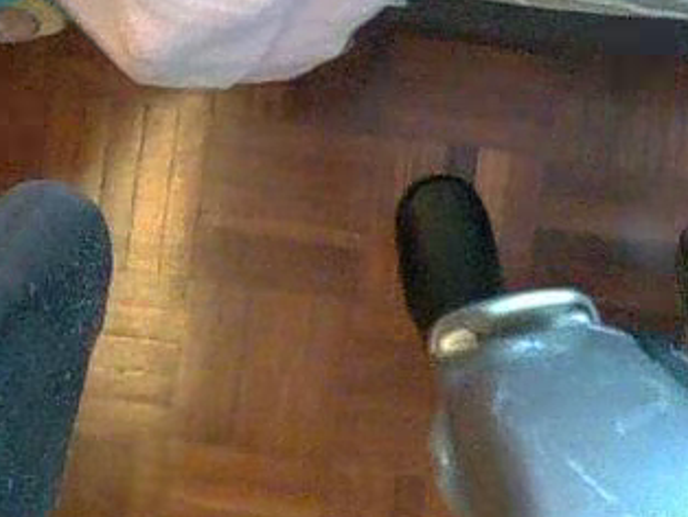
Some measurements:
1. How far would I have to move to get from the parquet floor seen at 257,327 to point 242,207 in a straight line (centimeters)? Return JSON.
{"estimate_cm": 9.5}
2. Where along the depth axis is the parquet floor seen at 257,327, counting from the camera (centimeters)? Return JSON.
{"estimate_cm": 68.8}
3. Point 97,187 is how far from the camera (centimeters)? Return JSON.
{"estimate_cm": 67.4}
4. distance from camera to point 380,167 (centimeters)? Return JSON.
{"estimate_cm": 67.5}
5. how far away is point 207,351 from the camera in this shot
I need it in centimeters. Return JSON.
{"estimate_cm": 68.9}
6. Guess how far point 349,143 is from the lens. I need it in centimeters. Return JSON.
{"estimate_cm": 66.9}
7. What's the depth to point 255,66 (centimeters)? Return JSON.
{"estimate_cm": 35.4}
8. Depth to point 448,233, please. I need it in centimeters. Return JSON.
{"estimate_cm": 65.3}
